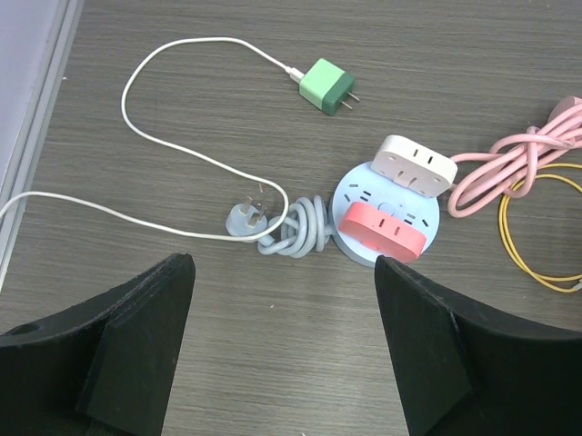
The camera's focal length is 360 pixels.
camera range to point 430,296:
95 millimetres
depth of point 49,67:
417 millimetres
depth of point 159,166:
372 millimetres
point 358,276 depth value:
343 millimetres
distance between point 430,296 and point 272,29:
400 millimetres
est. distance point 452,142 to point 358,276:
174 millimetres
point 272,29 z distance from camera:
409 millimetres
